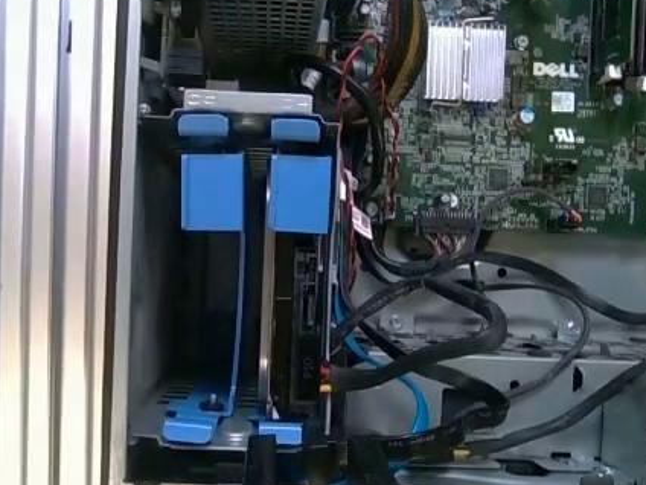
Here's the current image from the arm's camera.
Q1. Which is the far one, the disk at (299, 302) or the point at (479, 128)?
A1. the point at (479, 128)

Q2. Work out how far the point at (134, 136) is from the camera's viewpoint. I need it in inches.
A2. 7.6 in

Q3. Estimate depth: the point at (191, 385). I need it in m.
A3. 0.270 m

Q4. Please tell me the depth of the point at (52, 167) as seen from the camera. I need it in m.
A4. 0.352 m

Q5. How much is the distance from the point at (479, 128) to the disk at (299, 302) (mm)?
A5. 194 mm

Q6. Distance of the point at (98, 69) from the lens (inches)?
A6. 14.2 in

